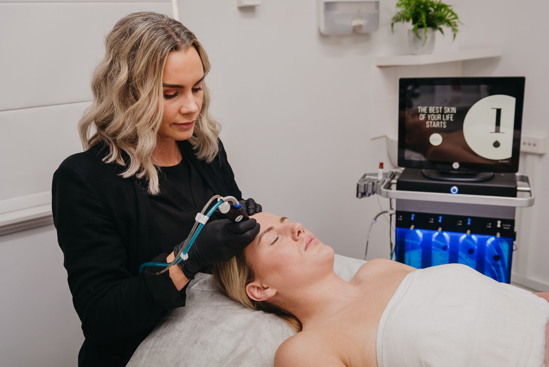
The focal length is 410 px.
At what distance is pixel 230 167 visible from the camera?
160 cm

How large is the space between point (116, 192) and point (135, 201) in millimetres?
57

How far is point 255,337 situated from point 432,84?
1174 mm

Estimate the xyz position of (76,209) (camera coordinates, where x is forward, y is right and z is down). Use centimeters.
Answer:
(108, -52, 7)

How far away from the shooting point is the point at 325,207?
2408 millimetres

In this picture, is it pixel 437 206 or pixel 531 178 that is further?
pixel 531 178

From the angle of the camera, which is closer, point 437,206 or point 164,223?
point 164,223

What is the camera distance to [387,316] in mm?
1062

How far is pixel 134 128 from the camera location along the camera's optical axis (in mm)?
1175

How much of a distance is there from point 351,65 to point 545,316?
5.38 ft

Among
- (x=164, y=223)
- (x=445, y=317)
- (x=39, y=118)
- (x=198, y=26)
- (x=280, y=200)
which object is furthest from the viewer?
(x=280, y=200)

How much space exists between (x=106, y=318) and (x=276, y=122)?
132 centimetres

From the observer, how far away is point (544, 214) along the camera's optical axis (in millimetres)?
2402

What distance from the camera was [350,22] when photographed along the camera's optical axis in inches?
85.7

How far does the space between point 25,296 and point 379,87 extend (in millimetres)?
2075

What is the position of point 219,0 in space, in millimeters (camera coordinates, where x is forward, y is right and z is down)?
(1804, -240, -792)

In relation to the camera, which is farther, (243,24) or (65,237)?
(243,24)

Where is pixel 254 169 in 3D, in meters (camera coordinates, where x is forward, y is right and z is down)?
(2.08, -0.10, -0.07)

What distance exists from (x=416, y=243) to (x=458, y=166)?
358 mm

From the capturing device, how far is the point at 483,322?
3.37 feet

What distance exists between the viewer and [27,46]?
1.41 m

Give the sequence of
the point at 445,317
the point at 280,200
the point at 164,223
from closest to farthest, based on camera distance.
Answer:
1. the point at 445,317
2. the point at 164,223
3. the point at 280,200

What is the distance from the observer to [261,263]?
4.12 feet
